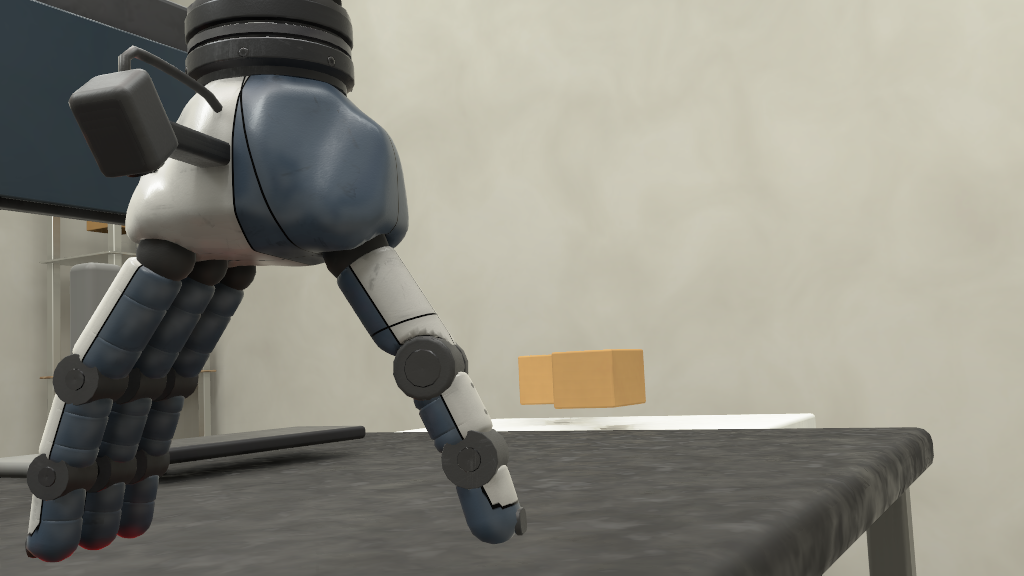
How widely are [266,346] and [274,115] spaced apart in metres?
4.083

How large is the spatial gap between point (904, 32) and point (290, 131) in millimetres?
3085

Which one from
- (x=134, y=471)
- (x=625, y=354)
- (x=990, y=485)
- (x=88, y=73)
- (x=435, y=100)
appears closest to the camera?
(x=134, y=471)

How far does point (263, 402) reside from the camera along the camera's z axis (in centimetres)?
424.3

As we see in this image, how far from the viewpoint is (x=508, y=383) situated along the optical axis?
3634 mm

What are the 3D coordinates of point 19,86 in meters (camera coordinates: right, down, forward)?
(-0.634, -0.259, 1.223)

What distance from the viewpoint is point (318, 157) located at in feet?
1.033

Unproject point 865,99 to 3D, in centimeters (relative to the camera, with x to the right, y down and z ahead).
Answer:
(113.4, -60.5, 304.8)

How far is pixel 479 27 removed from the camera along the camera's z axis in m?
3.786

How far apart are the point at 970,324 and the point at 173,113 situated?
7.873 feet

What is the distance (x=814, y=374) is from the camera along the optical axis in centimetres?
307.9

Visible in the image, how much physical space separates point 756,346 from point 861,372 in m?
0.342

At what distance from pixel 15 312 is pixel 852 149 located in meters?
3.477

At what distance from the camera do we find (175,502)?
2.809ft

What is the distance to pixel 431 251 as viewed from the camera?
151.25 inches

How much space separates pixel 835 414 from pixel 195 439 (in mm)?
2364

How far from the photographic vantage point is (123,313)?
31.7cm

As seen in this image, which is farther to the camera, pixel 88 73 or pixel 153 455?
pixel 88 73

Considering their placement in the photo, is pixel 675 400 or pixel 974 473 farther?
pixel 675 400

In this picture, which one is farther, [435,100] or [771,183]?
[435,100]

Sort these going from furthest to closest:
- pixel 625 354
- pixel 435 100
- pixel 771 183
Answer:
pixel 435 100 > pixel 771 183 > pixel 625 354

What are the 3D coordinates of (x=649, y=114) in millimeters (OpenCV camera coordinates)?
(493, -623, 3410)

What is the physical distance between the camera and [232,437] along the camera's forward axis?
1173 millimetres
